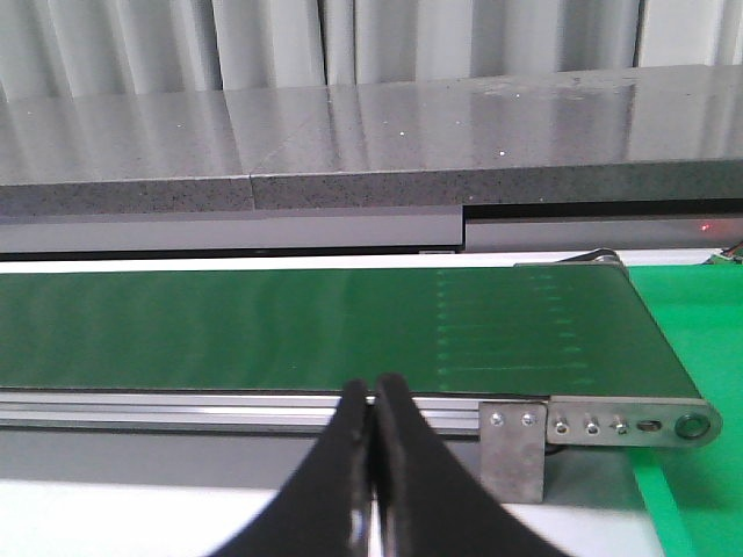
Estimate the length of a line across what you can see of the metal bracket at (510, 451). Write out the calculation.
Real span: about 3.1 cm
Edge pixels: (481, 451), (543, 451)
Span in the image = 543 - 481 = 62 px
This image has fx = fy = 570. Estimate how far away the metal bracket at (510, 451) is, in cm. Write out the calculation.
Depth = focal length * real span / span in the image = 570 * 3.1 / 62 = 28.5 cm
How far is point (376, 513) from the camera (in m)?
0.107
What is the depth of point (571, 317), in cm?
34.6
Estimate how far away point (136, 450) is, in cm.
37.5
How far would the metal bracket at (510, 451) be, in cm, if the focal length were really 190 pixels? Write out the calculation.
Depth = focal length * real span / span in the image = 190 * 3.1 / 62 = 9.5 cm
